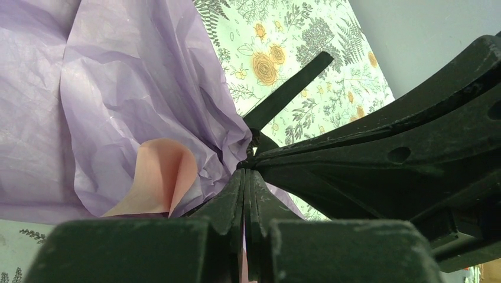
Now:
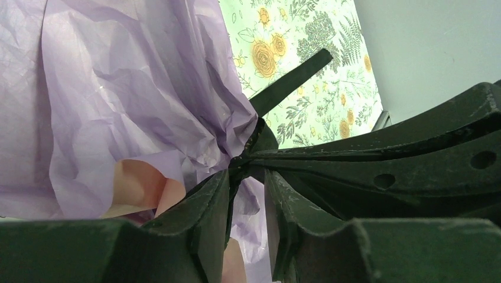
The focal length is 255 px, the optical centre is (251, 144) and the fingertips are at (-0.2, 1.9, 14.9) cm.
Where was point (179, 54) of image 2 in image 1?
[177, 83]
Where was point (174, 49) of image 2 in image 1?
[172, 79]
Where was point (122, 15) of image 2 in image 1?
[126, 56]
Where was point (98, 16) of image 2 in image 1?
[105, 59]
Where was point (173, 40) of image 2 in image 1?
[171, 72]
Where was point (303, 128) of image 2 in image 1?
[312, 128]
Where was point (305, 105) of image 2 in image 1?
[310, 106]
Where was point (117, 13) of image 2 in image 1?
[121, 55]
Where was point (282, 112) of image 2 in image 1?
[288, 115]
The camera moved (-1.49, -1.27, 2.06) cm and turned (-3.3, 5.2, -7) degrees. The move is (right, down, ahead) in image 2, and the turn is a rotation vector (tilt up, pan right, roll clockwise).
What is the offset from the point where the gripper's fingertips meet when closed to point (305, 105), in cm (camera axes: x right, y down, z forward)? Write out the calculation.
Same point in image 1: (310, 106)
Lens distortion: small
Without the rotation = (310, 106) rotated by (3.3, -5.2, 7) degrees = (292, 98)
Disparity in x = 292 - 305 = -13 px
Pixels from centre = 292 - 251 = 41 px
Depth = (focal length * move right - pixels from centre * move ahead) / disparity = (255 * (-1.49) - 41 * 2.06) / (-13) = (-379.95 - 84.46) / (-13) = -464.41 / (-13) = 35.7 cm
Right of the camera = (x - centre x) * depth / focal length = (305 - 251) * 35.7 / 255 = 7.6 cm
Down from the camera = (y - centre y) * depth / focal length = (105 - 144) * 35.7 / 255 = -5.5 cm
From the fingertips = (right, down, depth) - fingertips = (7.6, -5.5, 35.7) - (-0.2, 1.9, 14.9) = (7.8, -7.4, 20.8) cm
Is that point where the fingertips would close? no
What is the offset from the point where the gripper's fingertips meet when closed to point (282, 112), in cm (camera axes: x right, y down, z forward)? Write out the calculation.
Same point in image 1: (288, 115)
Lens distortion: small
Without the rotation = (288, 115) rotated by (3.3, -5.2, 7) degrees = (269, 104)
Disparity in x = 269 - 282 = -13 px
Pixels from centre = 269 - 251 = 18 px
Depth = (focal length * move right - pixels from centre * move ahead) / disparity = (255 * (-1.49) - 18 * 2.06) / (-13) = (-379.95 - 37.08) / (-13) = -417.03 / (-13) = 32.1 cm
Right of the camera = (x - centre x) * depth / focal length = (282 - 251) * 32.1 / 255 = 3.9 cm
Down from the camera = (y - centre y) * depth / focal length = (112 - 144) * 32.1 / 255 = -4.0 cm
From the fingertips = (right, down, depth) - fingertips = (3.9, -4.0, 32.1) - (-0.2, 1.9, 14.9) = (4.1, -5.9, 17.2) cm
Is that point where the fingertips would close? no
